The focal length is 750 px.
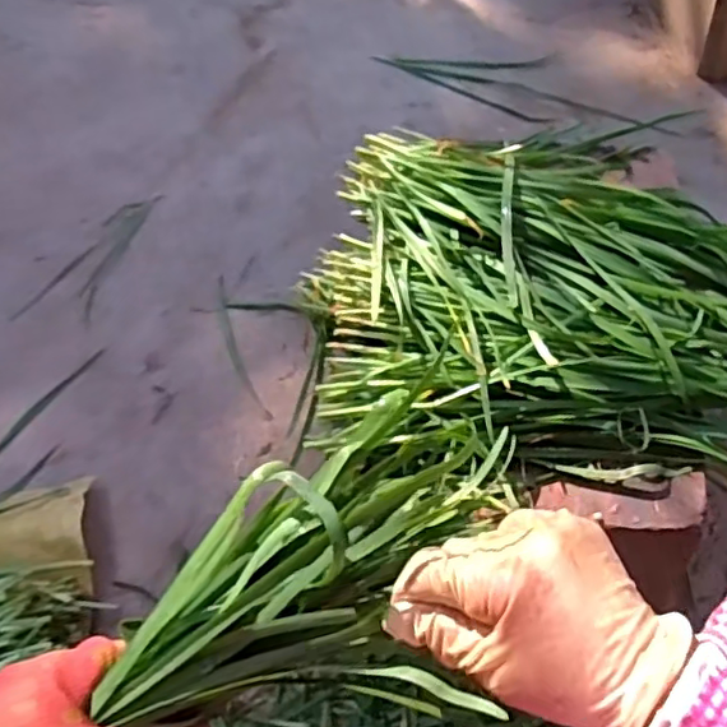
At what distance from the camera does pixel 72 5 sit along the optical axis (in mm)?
1287

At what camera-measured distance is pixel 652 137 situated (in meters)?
0.96

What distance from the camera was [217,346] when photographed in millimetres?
920

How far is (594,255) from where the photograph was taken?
1.953ft

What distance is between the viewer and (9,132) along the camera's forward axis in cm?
115.0

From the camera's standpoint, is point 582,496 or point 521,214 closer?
point 582,496

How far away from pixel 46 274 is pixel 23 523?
333 millimetres

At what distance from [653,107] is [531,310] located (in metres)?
0.64

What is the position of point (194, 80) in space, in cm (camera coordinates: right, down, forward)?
(-23.2, -41.0, 115.7)

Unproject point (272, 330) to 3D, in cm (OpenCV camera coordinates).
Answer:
(-9.8, -3.9, 92.1)

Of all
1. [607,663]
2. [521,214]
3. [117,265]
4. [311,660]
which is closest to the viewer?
[607,663]

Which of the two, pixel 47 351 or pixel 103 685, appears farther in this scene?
pixel 47 351

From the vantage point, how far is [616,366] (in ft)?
1.80

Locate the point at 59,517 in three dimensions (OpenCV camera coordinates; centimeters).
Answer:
(-27.8, 14.6, 79.2)

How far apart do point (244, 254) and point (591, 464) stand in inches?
22.85

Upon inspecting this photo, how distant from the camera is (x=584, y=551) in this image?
12.00 inches

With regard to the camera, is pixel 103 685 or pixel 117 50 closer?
pixel 103 685

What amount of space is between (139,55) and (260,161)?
0.30m

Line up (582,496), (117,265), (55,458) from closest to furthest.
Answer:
(582,496) < (55,458) < (117,265)

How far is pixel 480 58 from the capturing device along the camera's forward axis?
1131 millimetres

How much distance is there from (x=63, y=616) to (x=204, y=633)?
43.6 centimetres

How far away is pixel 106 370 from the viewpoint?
3.015 feet

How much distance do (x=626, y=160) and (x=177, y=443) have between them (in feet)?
1.83
